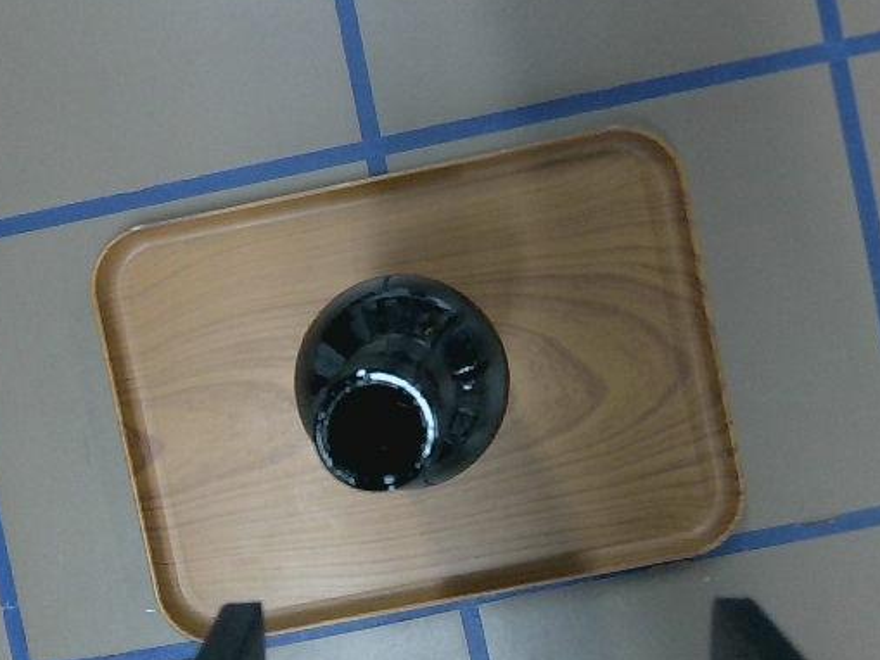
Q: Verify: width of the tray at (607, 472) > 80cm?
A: No
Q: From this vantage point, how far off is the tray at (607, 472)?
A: It's about 42.1cm away.
